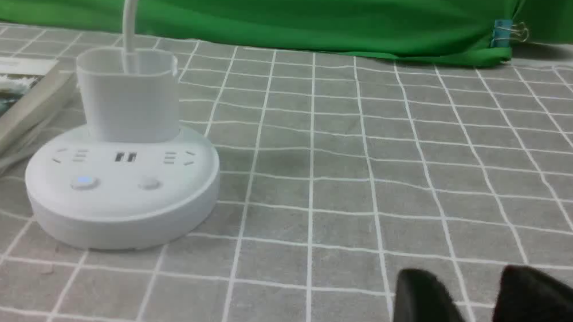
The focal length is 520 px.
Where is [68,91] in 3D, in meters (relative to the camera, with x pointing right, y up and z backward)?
(-0.211, 0.067, -0.501)

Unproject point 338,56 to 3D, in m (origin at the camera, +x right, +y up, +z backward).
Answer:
(0.066, 0.132, -0.659)

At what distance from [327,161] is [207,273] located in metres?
0.17

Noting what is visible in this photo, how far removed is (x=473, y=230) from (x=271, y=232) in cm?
15.1

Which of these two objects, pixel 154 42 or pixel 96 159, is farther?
pixel 154 42

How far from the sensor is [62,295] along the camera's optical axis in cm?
30.5

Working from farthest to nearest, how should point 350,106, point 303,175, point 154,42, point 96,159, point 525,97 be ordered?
1. point 154,42
2. point 525,97
3. point 350,106
4. point 303,175
5. point 96,159

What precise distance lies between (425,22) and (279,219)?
38.1 cm

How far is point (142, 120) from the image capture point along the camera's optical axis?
1.262 feet

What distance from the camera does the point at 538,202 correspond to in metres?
0.42

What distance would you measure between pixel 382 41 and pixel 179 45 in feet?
0.83

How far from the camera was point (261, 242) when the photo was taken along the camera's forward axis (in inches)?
14.11

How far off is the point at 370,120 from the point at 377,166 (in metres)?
0.08

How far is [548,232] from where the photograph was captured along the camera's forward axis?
393 mm

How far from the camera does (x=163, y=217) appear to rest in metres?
0.34

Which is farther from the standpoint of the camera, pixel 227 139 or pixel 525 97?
pixel 525 97

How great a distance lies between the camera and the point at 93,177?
35.1 cm

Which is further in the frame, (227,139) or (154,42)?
(154,42)

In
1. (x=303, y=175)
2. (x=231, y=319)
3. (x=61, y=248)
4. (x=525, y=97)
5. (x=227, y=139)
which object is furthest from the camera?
(x=525, y=97)

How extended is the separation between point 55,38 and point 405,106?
0.43 meters

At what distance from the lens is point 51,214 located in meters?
0.33

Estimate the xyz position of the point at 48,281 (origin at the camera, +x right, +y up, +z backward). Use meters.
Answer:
(-0.144, -0.073, -0.312)

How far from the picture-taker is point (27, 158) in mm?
413
